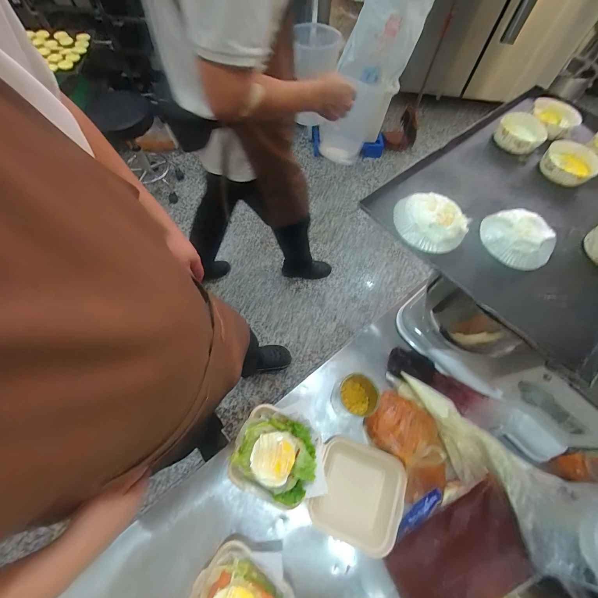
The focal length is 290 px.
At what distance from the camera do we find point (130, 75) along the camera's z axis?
6.354 feet

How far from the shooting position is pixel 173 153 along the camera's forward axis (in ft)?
6.611

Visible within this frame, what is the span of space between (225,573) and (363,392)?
0.375 m

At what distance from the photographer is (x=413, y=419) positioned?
1.792 ft

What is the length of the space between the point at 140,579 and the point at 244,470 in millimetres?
265

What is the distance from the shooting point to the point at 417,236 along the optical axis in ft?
1.564

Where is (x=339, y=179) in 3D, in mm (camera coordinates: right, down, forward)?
(282, -842, 2031)

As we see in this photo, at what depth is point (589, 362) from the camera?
15.31 inches

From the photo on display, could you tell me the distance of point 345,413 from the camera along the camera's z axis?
0.591m

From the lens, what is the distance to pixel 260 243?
1775mm

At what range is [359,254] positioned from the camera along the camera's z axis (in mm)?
1760

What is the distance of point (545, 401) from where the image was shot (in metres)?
0.499

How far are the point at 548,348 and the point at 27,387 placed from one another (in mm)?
547

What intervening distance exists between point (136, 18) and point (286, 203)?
1.805 metres

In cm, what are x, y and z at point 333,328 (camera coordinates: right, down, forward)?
(18.7, 15.8, 154.8)

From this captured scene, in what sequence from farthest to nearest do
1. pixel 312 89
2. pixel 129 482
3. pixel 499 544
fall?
pixel 312 89 → pixel 499 544 → pixel 129 482

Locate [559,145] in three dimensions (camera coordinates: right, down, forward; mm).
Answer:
(533, -315, 590)

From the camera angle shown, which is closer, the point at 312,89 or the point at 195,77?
the point at 195,77

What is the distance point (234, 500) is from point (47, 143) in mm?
579

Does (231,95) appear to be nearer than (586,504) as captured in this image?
No

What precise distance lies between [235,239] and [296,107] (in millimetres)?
1126

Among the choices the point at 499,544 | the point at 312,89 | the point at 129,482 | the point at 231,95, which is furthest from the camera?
the point at 312,89

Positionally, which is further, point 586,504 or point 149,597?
point 149,597
